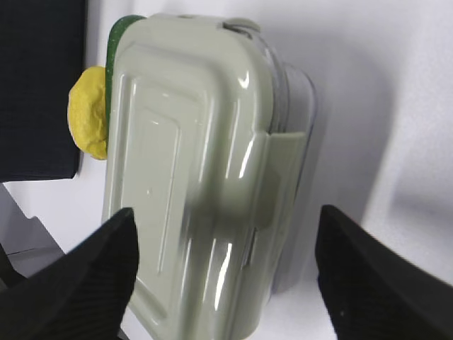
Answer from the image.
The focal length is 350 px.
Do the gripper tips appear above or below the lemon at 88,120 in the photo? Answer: below
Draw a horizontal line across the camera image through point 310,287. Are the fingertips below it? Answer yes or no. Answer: no
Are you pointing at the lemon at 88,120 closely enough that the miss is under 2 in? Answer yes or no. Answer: no
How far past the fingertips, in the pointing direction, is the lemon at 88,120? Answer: 0.131 m
